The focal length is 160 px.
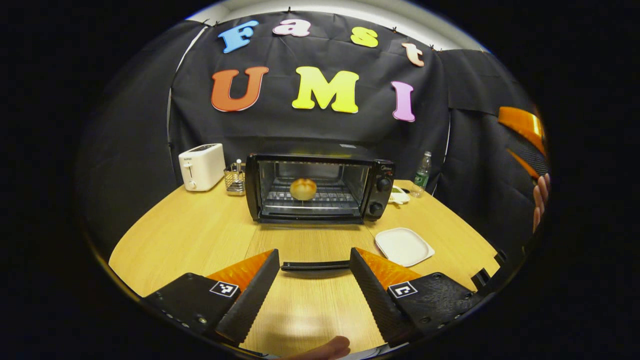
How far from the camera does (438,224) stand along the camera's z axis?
38.4cm

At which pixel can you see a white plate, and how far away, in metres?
(404,246), 0.306 metres

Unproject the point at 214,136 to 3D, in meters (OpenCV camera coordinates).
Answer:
(-0.518, -0.263, 0.645)

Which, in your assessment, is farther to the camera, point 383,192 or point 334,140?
point 334,140

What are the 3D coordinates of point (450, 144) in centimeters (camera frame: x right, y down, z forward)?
(87.6, -29.2, 75.3)

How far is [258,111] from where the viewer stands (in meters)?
0.65

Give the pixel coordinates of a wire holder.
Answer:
(231,179)

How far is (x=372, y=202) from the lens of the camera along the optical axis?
0.36 m

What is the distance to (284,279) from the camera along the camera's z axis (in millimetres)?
224

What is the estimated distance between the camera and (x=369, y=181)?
344 mm

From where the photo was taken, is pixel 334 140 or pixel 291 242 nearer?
pixel 291 242

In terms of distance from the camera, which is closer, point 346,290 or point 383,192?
point 346,290

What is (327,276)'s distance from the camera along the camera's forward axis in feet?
0.77

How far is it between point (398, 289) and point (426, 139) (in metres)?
1.03

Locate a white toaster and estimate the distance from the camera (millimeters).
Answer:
(201, 166), 417 millimeters

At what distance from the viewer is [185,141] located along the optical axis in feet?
1.99

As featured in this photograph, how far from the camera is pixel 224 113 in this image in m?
0.61

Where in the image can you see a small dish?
[399,196]

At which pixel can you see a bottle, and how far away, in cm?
[422,175], 52.2 cm

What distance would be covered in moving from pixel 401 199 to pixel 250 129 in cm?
73.6

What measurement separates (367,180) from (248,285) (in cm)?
32.5

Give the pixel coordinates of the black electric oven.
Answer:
(320, 187)

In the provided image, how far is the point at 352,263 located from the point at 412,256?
0.24 meters
